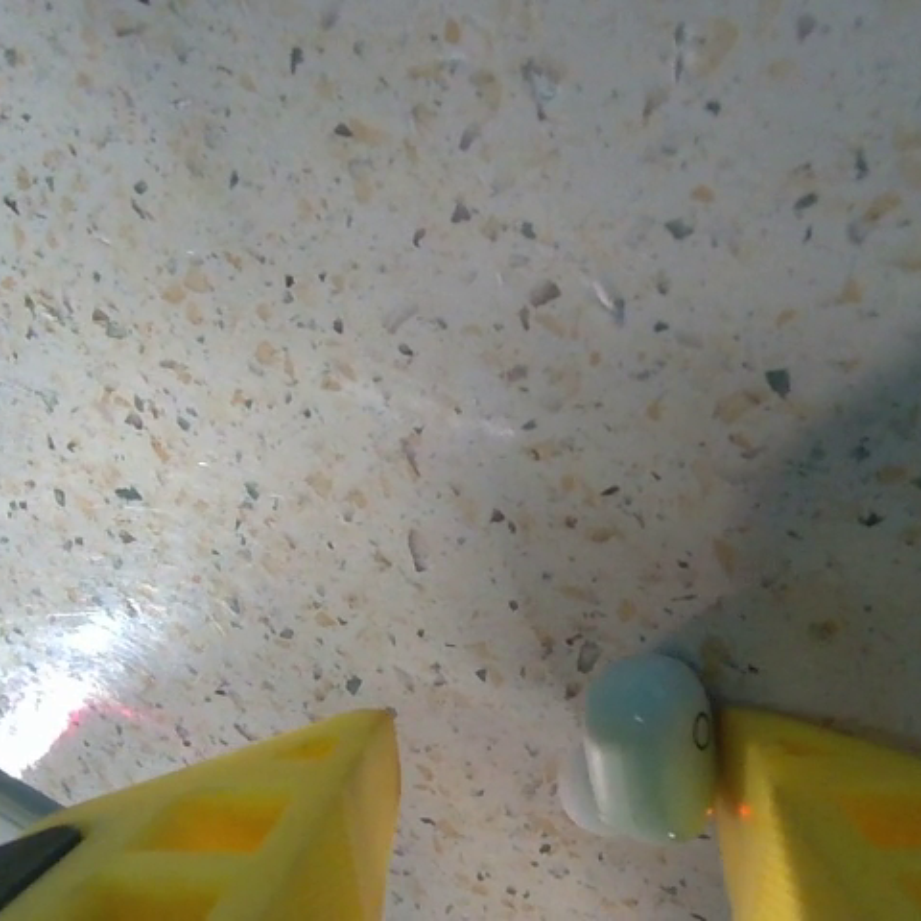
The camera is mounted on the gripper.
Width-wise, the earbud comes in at 0.016 meters.
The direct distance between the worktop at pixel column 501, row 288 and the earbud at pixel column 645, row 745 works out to 0.053 meters.
